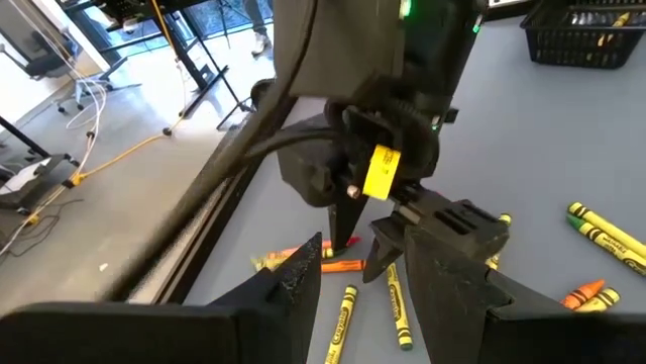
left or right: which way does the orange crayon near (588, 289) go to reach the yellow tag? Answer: left
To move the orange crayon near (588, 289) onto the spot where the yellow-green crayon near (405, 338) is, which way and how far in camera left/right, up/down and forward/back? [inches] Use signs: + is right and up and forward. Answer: -4.6, -1.5, 0.6
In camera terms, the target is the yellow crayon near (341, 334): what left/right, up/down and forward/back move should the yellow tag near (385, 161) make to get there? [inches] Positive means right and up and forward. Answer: -0.9, -5.0, 2.4
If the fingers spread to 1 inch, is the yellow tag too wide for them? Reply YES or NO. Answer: NO
